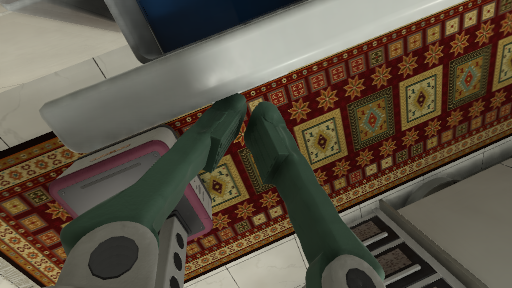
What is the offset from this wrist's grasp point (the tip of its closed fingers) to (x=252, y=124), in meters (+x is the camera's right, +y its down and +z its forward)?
(0.004, 0.005, -0.010)

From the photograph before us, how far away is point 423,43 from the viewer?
1.034 meters

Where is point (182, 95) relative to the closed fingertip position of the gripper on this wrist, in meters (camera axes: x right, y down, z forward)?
(-0.022, -0.003, -0.047)

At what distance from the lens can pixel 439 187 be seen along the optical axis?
1443 millimetres

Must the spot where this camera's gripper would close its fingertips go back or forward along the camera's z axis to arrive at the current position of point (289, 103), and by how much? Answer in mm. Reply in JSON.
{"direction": "forward", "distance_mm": 868}

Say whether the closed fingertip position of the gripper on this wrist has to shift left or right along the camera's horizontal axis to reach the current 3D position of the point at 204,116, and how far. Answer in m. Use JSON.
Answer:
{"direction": "left", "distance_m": 0.018}

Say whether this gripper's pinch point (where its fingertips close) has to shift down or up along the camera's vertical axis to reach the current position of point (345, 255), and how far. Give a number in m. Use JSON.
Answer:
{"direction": "down", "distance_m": 0.050}

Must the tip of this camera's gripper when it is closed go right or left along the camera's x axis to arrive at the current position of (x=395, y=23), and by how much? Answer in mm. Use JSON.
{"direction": "right", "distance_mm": 66}

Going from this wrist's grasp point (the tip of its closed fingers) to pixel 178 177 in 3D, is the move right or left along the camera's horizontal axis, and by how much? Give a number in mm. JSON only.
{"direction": "left", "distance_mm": 20}

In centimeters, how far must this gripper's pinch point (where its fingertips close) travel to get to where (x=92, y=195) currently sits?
79.6

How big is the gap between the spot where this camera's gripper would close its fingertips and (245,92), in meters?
0.832

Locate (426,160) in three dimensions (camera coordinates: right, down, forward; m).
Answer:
(0.999, 0.097, 1.325)

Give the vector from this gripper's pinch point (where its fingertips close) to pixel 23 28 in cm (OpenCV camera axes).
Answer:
(-26.1, -11.7, 12.5)

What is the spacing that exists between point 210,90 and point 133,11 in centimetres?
9.8

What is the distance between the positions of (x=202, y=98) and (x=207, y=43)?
0.021 m

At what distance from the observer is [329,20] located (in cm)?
8.9

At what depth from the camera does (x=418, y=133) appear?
1.232 m

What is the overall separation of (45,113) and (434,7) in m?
0.161

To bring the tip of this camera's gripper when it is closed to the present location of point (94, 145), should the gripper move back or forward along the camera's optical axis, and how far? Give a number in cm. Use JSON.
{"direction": "back", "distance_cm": 4.5}

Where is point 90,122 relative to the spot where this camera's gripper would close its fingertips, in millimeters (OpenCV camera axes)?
(-56, 8, -50)
